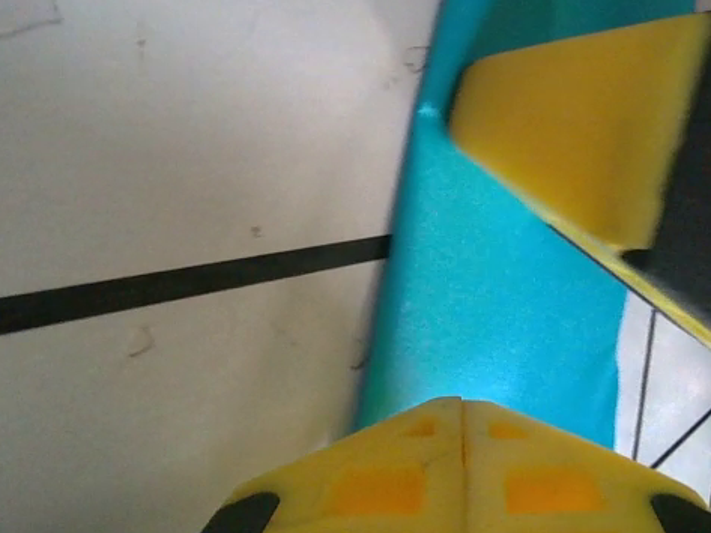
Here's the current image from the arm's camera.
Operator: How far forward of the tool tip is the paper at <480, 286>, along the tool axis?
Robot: It's 30 mm.
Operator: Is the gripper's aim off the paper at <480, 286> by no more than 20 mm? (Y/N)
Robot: Y.
